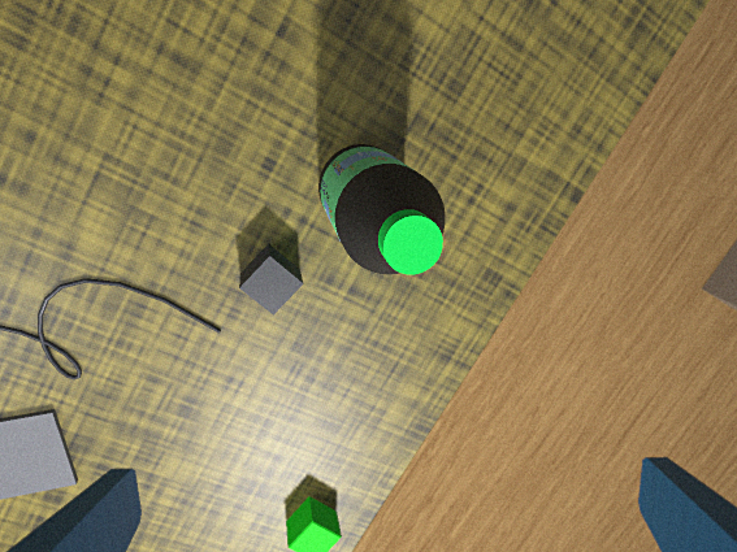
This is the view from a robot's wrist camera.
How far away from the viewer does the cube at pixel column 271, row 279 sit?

39.8 centimetres

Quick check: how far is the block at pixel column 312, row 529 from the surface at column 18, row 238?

30.9 centimetres

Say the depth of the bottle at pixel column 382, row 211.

29.6 centimetres

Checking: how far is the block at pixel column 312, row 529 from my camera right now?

47.4 centimetres

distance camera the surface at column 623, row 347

168.7 centimetres

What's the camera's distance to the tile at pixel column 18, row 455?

43.3 centimetres

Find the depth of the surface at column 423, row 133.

41.4 centimetres

